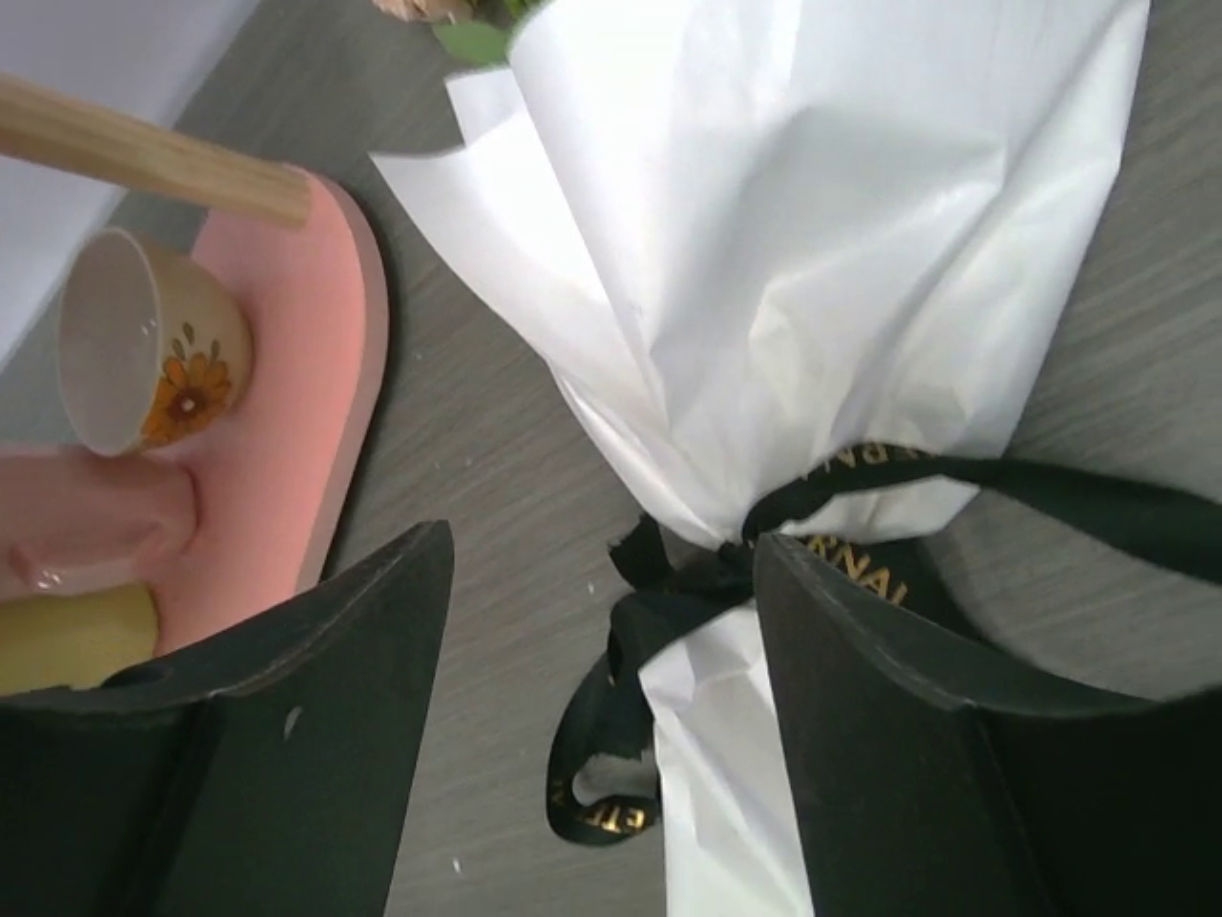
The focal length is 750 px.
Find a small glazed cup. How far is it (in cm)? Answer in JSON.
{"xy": [155, 339], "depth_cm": 36.4}
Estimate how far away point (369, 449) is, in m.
0.405
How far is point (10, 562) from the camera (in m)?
0.345
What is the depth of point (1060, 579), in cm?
23.0
